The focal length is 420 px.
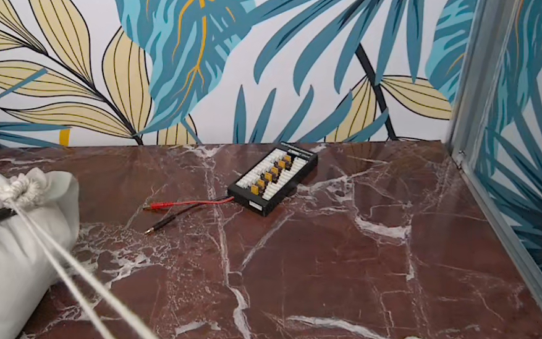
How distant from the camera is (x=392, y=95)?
0.732 metres

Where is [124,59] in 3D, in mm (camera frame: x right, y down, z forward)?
(-249, -174, 664)

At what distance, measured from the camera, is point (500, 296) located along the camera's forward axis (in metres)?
0.516

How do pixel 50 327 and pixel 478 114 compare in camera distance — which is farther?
pixel 478 114

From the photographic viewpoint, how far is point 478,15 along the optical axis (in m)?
0.661

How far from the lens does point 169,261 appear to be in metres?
0.531

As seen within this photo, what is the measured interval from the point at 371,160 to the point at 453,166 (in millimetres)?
114

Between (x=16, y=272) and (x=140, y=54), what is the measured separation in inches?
15.64

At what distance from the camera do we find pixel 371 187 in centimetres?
65.4

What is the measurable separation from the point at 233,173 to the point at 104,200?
0.210m

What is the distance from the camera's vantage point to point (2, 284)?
1.217ft

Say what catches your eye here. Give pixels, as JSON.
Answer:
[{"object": "taut cord", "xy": [110, 307]}]

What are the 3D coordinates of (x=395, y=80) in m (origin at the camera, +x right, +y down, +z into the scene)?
(0.190, -0.134, 0.718)

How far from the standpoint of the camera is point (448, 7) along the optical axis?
661 millimetres

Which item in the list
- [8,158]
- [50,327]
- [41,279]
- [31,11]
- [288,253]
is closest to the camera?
[41,279]

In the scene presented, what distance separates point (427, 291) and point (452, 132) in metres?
0.328

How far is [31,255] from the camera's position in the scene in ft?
1.277
